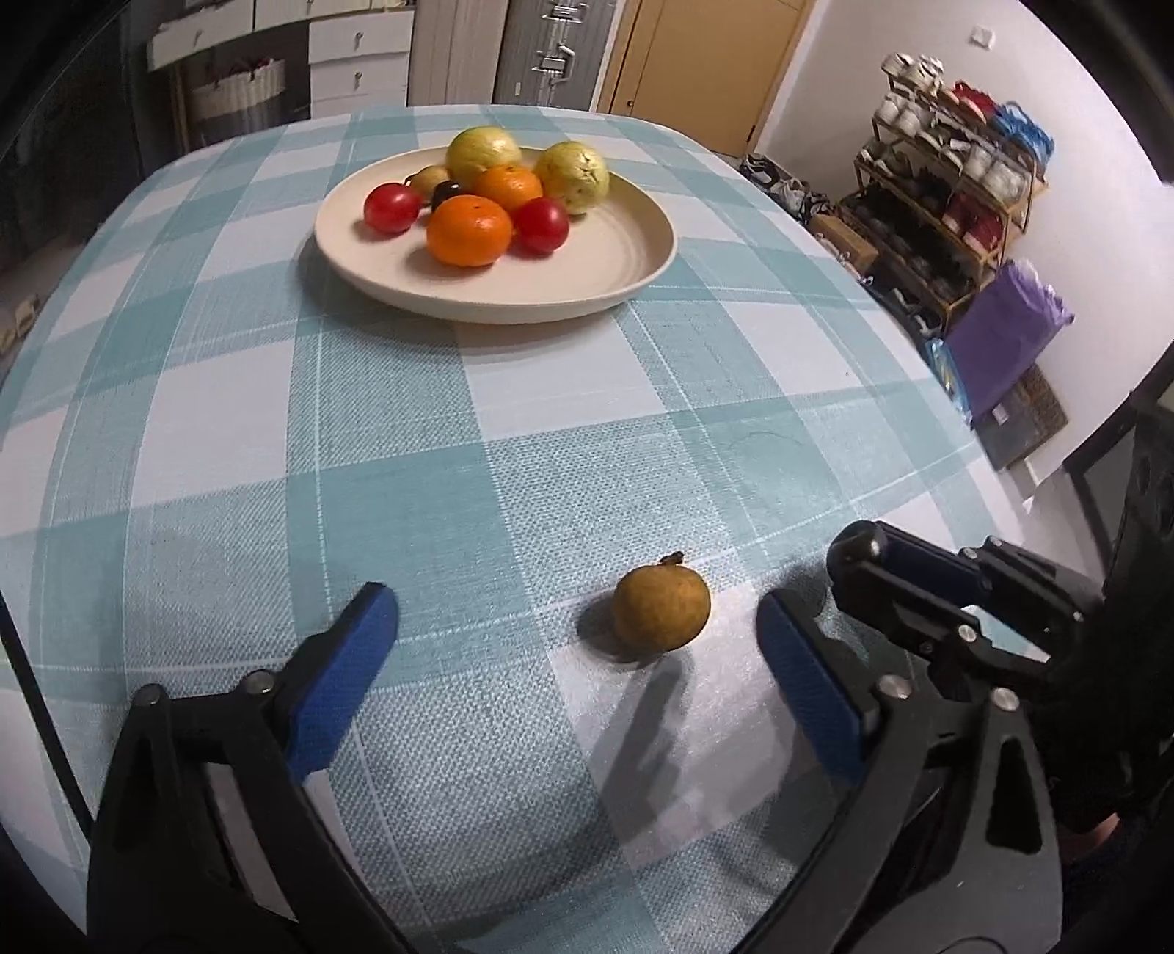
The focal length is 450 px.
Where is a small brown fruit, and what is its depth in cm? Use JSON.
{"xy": [662, 607], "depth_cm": 11.6}
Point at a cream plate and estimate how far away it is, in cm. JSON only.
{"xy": [624, 257], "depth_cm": 24.4}
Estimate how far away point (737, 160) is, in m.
2.080
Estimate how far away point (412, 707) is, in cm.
11.0
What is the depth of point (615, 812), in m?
0.103
